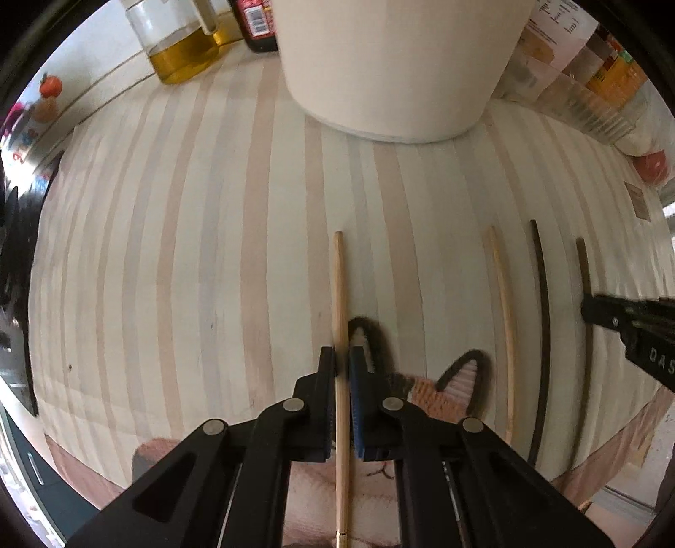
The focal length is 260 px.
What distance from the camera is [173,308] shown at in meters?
0.136

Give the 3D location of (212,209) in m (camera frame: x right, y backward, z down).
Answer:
(-0.081, -0.144, -0.050)

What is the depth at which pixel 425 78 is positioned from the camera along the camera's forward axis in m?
0.091

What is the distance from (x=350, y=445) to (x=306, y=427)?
0.228ft

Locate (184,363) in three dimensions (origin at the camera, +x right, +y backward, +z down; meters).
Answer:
(-0.094, -0.131, 0.045)

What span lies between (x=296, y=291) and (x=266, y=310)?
0.019 m

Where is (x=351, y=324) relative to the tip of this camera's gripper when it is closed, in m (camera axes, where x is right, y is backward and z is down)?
(0.006, -0.003, -0.016)

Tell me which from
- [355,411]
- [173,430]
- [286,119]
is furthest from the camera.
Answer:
[286,119]

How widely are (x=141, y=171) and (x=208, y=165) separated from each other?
0.248ft

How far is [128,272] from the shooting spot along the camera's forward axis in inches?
5.53

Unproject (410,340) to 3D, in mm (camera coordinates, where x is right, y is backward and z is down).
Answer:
(37, -131, 28)

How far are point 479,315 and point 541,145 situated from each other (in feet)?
0.566

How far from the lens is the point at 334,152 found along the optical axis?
0.485 feet

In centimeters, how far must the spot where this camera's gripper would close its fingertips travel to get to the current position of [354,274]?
4.3

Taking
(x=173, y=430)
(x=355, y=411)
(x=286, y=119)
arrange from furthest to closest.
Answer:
(x=286, y=119) > (x=173, y=430) > (x=355, y=411)

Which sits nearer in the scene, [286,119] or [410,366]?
[410,366]

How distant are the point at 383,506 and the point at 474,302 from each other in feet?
0.450

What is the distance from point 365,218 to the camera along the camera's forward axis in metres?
0.141

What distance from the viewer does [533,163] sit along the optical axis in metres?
0.147

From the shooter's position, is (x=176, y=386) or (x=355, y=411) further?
(x=176, y=386)

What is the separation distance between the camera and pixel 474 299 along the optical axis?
134 millimetres

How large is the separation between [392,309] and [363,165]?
8.8cm

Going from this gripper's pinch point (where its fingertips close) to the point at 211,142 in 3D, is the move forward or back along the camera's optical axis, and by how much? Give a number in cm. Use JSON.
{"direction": "forward", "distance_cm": 2.2}

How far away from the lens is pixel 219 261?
14.0cm

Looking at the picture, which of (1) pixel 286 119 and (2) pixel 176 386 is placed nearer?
(2) pixel 176 386

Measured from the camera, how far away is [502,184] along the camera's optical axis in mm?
144

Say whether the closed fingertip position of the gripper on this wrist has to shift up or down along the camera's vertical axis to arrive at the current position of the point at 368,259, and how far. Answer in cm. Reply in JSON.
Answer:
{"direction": "up", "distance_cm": 5.0}
